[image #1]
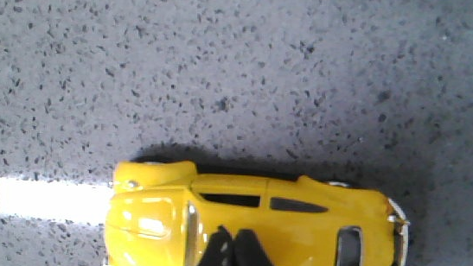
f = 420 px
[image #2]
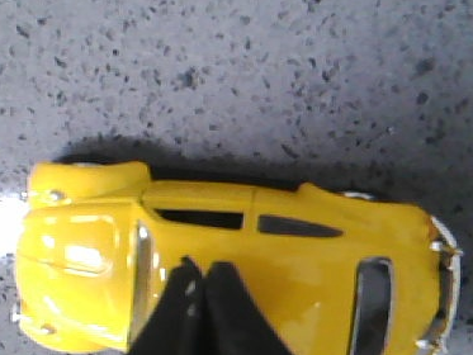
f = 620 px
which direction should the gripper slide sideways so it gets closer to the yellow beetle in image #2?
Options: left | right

right

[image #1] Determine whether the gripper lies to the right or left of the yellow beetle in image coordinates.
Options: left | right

left

